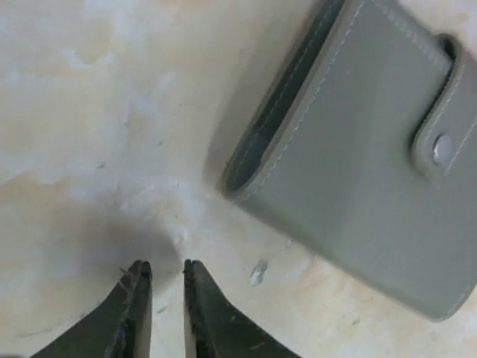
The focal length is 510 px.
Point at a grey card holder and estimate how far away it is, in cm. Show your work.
Pixel: (386, 164)
Endpoints: (328, 258), (457, 42)
Apparent span = √((457 - 328)² + (258 - 42)²) = 252 px
Real span ≈ 8.0 cm
Distance from the camera = focal length × real span / apparent span = 510 × 8.0 / 252 = 16.2 cm
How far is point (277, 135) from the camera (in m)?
0.147
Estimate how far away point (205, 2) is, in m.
0.143
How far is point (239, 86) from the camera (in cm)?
15.2
